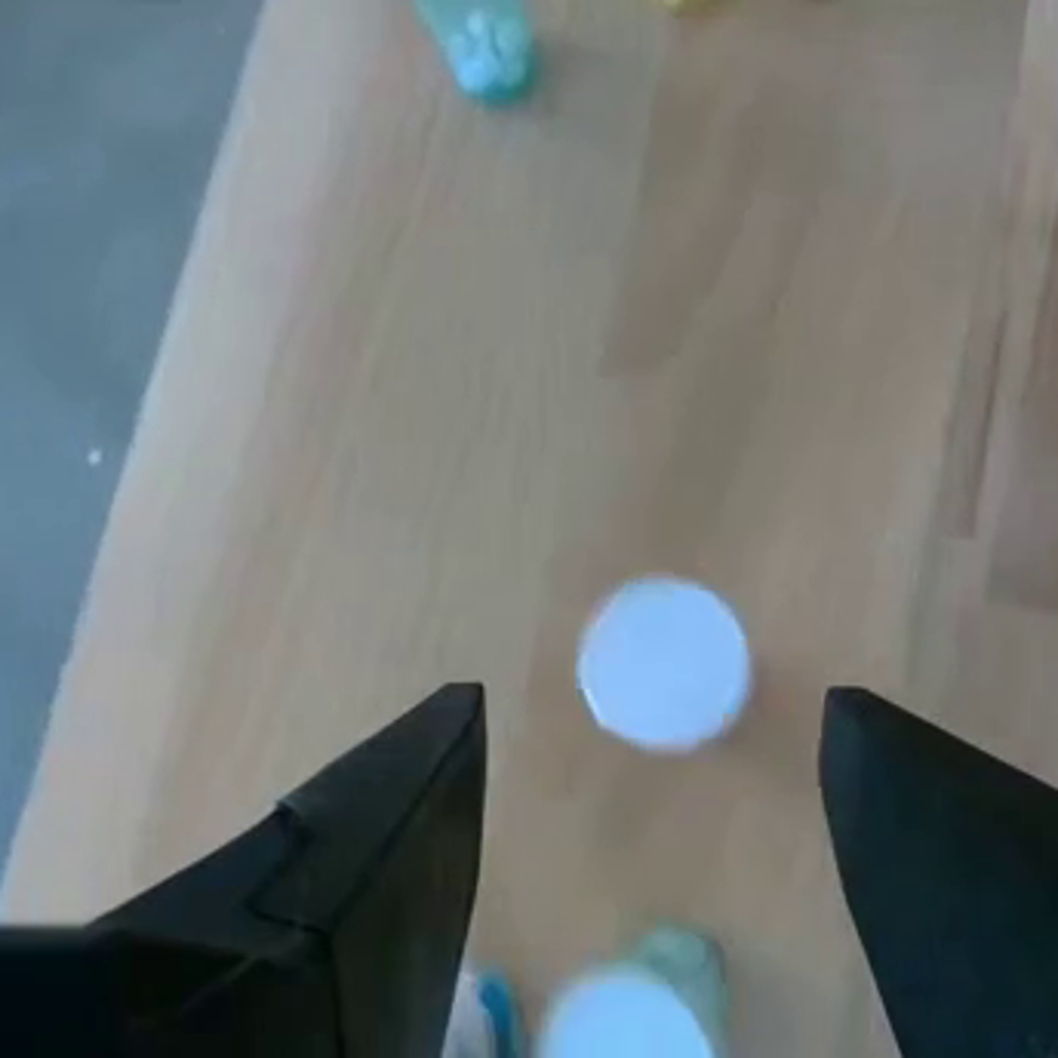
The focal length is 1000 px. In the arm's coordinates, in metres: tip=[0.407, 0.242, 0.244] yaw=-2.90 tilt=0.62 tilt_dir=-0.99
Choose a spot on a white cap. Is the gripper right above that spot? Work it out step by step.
White cap: at (668, 662)
Going straight down, the gripper lands at: (748, 764)
Gap right in the picture ≈ -0.007 m
Gap up in the picture ≈ 0.014 m
Picture right, in the arm's axes = (cos(yaw), sin(yaw)) = (cos(-2.90), sin(-2.90)) = (-0.971, -0.239)
Picture up, in the arm's axes = (-sin(yaw), cos(yaw)) = (0.239, -0.971)
Move = gap right × picture right + gap up × picture up = -0.007 × (-0.971, -0.239) + 0.014 × (0.239, -0.971) = (0.010, -0.012) m
New position = tip + move = (0.407, 0.242) + (0.010, -0.012) = (0.417, 0.230) m
Distance to move = √(0.010² + (-0.012)²) = 0.016 m
Lined up (within 0.02 m)? 0.016 < 0.02, so yes
